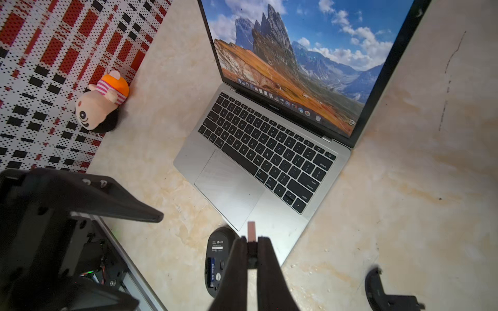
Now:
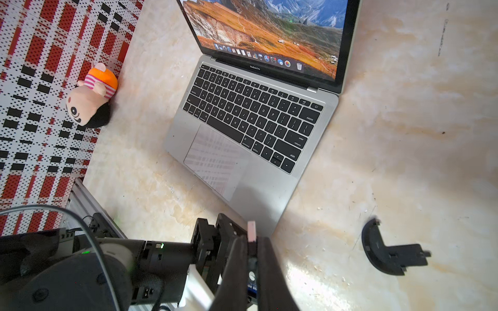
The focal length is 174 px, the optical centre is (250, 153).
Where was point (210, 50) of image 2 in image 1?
[231, 82]
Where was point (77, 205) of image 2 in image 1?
hidden
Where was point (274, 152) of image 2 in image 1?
[287, 191]
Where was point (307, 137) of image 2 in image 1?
[319, 182]
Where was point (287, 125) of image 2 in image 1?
[301, 167]
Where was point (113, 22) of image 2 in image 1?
[131, 32]
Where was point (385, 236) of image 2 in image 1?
[385, 285]
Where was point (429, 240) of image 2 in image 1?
[424, 294]
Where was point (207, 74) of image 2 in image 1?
[225, 103]
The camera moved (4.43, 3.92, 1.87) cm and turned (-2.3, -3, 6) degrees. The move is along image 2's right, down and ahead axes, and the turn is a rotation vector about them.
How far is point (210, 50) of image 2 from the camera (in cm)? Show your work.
Match in image 1: (231, 82)
Lens distortion: small, but non-square pixels can throw off triangulation
Estimated depth ≈ 35.0 cm
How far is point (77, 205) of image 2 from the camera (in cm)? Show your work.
Match in image 1: hidden, so can't triangulate
Estimated depth ≈ 54.9 cm
